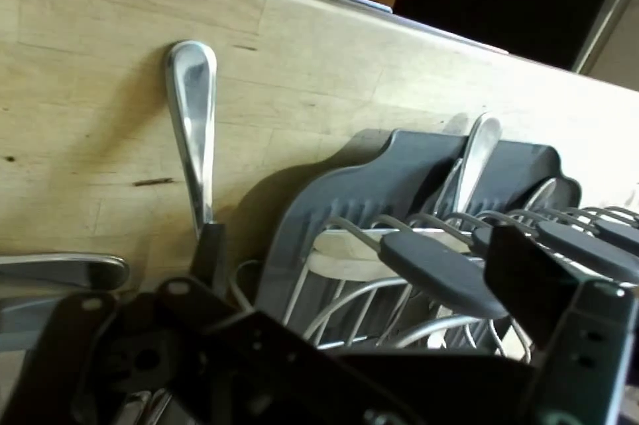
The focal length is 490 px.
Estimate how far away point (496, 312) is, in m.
0.177
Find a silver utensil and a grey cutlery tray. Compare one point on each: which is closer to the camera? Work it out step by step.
Silver utensil: at (189, 65), depth ≈ 21.8 cm
Grey cutlery tray: at (390, 185), depth ≈ 29.9 cm
Comparison: 21.8 < 29.9
Closer to the camera: silver utensil
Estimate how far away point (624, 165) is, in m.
0.469
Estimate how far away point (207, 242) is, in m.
0.139
